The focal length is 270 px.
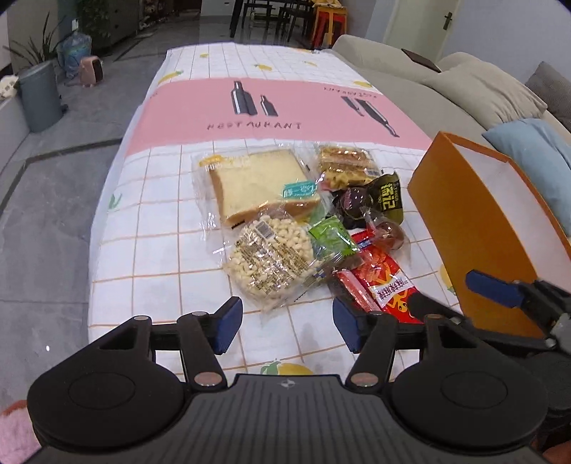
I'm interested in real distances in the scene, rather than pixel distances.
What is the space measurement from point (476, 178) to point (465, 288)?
133 millimetres

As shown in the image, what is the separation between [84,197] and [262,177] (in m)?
0.85

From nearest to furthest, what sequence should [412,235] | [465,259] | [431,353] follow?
[431,353] < [465,259] < [412,235]

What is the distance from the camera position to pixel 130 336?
3.04 inches

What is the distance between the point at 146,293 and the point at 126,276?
30 mm

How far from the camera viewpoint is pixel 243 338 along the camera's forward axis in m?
0.22

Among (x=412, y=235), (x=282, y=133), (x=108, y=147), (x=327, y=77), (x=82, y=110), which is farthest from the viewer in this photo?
(x=82, y=110)

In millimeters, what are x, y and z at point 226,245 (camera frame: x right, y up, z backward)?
(-62, -7, -273)

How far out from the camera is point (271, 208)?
0.27m

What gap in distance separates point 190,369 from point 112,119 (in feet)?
4.91

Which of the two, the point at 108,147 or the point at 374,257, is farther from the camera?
the point at 108,147

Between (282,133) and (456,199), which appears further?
(282,133)

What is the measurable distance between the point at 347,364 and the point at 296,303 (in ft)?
0.25

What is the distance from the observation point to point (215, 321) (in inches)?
3.90

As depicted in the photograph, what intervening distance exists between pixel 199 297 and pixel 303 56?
89.5cm

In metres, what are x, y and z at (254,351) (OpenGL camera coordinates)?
(-0.027, -0.097, -0.214)

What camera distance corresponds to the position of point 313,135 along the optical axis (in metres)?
0.43

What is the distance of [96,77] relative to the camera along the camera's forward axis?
50.55 inches

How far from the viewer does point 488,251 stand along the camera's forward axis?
0.768ft

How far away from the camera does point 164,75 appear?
1.835 feet

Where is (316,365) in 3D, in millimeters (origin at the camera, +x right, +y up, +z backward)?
(26, -110, -212)

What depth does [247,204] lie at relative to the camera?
0.903 feet

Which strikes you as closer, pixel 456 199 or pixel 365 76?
pixel 456 199
